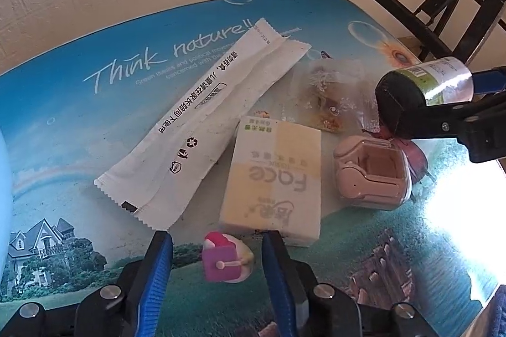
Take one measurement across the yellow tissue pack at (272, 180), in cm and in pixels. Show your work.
Actual span ≈ 4.5 cm
Edges: (229, 173), (320, 188)
Span in pixels = √((320 − 229)² + (188 − 173)²) = 92 px
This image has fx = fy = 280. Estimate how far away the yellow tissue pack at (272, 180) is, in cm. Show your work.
Depth = focal length × actual span ÷ span in pixels = 280 × 4.5 ÷ 92 = 13.7 cm
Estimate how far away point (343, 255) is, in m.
0.134
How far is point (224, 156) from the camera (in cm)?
15.9
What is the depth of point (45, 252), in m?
0.132
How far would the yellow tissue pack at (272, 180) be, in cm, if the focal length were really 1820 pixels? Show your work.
Depth = focal length × actual span ÷ span in pixels = 1820 × 4.5 ÷ 92 = 89.0 cm
